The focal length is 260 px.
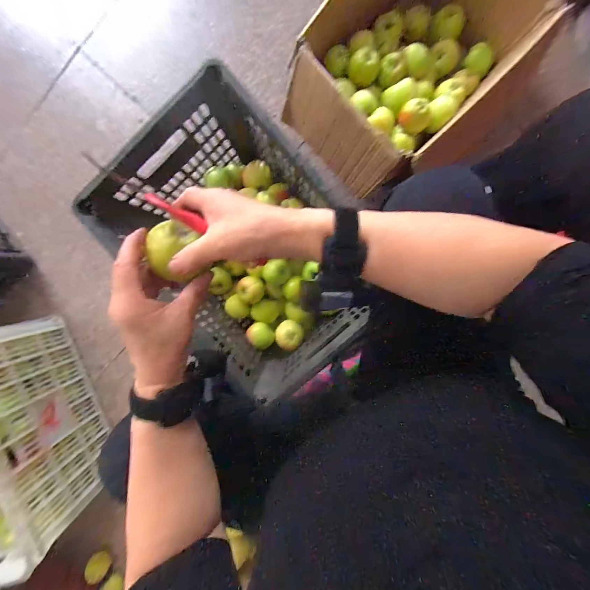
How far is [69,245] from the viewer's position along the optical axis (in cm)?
86.0

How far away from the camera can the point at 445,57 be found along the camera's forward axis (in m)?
0.599

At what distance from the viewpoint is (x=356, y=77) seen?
1.842ft

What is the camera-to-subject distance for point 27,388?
0.659 metres

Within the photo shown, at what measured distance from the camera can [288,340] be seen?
0.599 metres

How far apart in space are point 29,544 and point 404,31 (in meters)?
1.430

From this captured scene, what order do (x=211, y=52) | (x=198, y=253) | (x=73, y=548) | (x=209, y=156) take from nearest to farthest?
(x=198, y=253)
(x=209, y=156)
(x=211, y=52)
(x=73, y=548)

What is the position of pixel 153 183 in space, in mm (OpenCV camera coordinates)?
(-283, -223, 516)

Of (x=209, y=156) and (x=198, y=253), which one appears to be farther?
(x=209, y=156)

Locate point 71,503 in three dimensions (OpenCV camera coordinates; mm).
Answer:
(-568, 530, 655)

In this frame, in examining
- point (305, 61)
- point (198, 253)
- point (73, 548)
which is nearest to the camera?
point (198, 253)

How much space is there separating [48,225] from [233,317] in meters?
0.699

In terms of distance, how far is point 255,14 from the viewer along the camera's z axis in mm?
665

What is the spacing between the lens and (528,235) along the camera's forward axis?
0.198 meters

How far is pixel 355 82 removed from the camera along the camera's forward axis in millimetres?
567

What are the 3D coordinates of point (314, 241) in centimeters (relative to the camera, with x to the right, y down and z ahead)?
(1.7, -4.4, 21.6)

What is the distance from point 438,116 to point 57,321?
117.9 cm

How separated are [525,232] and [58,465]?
1040 millimetres

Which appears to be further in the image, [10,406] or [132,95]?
[132,95]

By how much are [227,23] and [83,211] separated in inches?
25.26

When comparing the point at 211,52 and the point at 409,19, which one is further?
the point at 211,52

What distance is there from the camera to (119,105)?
69.9 centimetres

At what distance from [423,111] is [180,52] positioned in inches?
25.94
